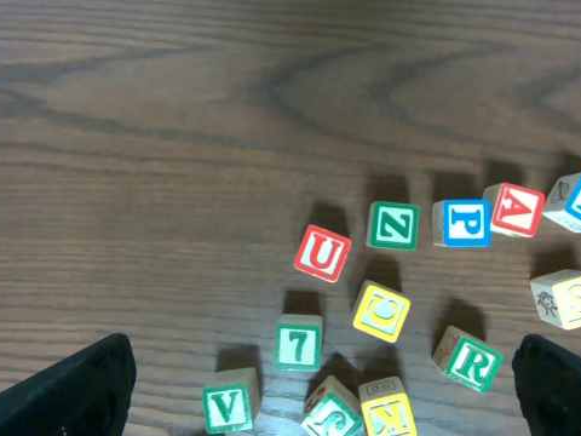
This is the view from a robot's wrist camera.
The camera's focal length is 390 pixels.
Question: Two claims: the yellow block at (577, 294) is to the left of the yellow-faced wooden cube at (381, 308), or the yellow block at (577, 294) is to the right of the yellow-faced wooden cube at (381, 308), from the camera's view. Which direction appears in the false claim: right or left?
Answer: left

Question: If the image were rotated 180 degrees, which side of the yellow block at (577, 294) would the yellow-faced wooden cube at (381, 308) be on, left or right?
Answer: right

